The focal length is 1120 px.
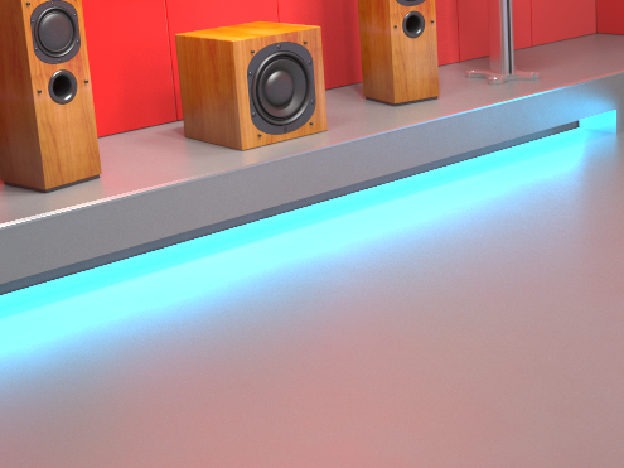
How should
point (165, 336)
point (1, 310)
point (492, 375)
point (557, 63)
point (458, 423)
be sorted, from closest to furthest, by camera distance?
point (458, 423) → point (492, 375) → point (165, 336) → point (1, 310) → point (557, 63)

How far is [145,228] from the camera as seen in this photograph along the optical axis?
10.6 feet

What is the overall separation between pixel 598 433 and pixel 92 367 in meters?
1.18

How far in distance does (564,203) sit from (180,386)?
5.40 feet

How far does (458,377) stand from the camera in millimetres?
2477

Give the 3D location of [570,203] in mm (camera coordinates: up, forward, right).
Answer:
(100, 3661, 853)

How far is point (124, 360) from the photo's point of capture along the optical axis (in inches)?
107

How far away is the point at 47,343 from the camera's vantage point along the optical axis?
285 cm

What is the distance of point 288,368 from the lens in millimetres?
2592

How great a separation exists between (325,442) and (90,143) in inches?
58.2

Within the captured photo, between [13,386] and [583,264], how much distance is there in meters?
1.54

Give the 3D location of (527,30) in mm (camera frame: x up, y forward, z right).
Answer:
(972, 5273, 1034)

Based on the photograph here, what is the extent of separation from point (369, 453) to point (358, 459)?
0.10 ft

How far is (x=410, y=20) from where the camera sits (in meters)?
4.16

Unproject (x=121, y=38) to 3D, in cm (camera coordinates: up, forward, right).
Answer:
(69, 395, -67)

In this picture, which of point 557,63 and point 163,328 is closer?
point 163,328

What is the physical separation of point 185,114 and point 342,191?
609mm

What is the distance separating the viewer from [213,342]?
9.10ft

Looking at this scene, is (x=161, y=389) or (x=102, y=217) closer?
(x=161, y=389)

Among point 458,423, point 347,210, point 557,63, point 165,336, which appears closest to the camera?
point 458,423

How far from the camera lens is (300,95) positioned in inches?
147

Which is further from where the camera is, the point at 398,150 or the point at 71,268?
the point at 398,150

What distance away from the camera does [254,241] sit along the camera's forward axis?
352 cm
